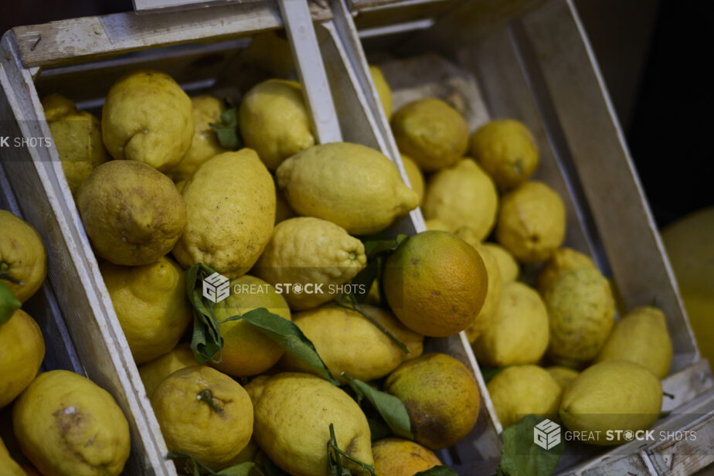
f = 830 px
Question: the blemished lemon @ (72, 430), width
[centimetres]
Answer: ~6.9 centimetres

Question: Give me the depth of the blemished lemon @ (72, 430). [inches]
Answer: ~21.3 inches

